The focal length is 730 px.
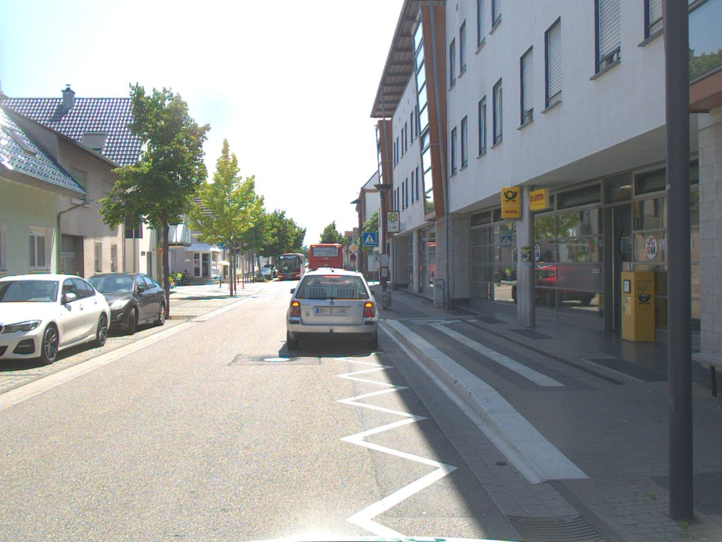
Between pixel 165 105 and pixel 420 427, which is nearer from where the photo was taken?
pixel 420 427

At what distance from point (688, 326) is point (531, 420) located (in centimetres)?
283

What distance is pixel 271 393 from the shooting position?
887 cm

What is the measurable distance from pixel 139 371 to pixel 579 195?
1049 cm

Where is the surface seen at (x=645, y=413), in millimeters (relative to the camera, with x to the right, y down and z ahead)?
(2733, 1307, 7047)

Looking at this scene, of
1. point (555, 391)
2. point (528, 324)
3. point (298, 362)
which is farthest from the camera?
point (528, 324)

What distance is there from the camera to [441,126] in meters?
25.1

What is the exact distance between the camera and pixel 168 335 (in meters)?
17.6

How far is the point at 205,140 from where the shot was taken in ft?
77.8

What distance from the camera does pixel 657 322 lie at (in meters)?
13.1

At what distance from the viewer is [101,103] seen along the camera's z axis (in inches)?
1662

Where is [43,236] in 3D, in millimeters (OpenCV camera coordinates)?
(-10969, -1123, 25041)

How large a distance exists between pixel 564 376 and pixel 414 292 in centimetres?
2711

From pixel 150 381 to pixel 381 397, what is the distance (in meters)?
3.43

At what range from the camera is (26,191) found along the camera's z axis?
75.9 ft

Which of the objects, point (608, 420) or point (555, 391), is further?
point (555, 391)

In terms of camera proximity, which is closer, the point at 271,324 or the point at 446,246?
the point at 271,324

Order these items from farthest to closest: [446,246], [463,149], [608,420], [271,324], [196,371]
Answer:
[446,246], [463,149], [271,324], [196,371], [608,420]

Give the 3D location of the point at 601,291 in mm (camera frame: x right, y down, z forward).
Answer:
(5026, 403, 15311)

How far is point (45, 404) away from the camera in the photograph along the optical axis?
8642 mm

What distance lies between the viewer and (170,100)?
23.8 metres

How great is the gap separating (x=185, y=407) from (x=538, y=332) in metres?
8.91

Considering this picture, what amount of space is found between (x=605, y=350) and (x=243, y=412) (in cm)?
649
